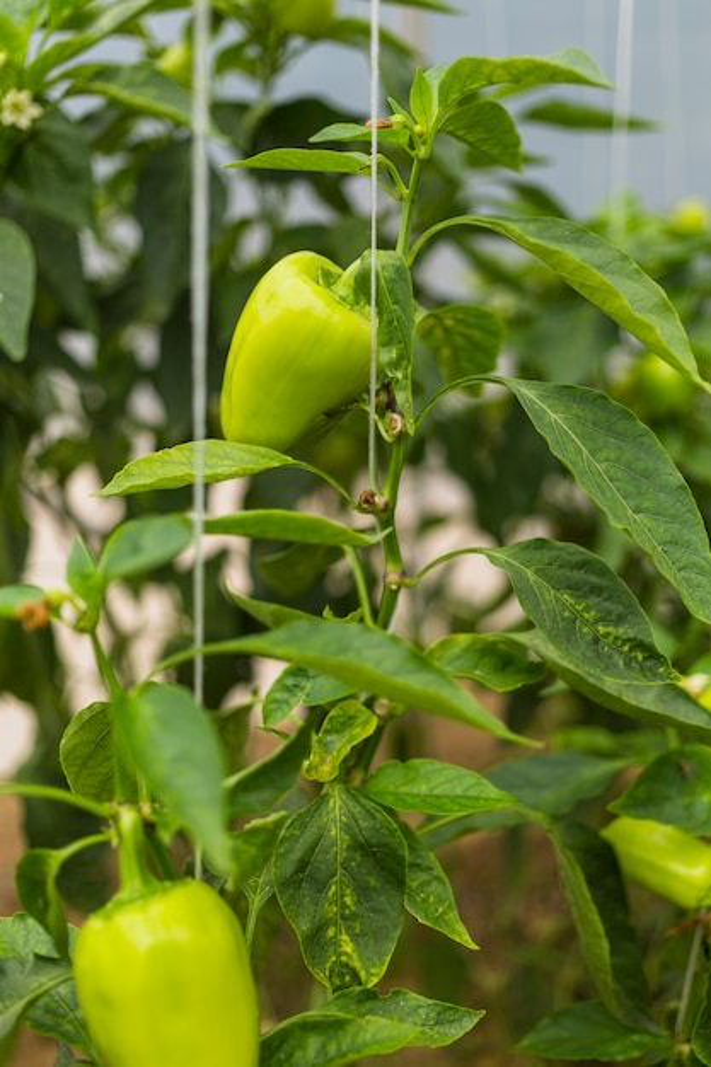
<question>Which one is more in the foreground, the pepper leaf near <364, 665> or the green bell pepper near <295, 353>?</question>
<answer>The pepper leaf</answer>
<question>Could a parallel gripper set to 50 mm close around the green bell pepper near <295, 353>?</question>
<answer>No</answer>
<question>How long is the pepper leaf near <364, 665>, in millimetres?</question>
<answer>Approx. 140 mm</answer>
